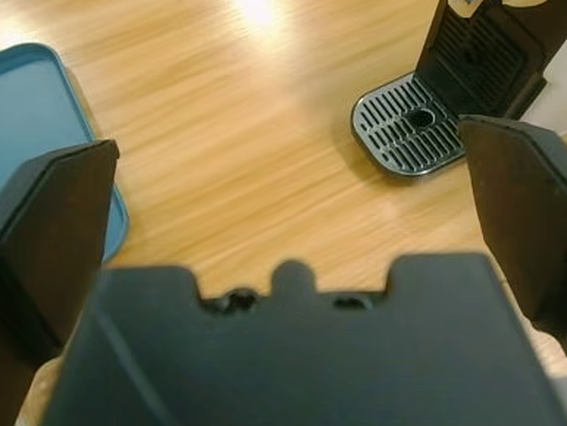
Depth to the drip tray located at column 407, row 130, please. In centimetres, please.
33.7
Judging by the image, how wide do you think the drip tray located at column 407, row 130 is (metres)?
0.074
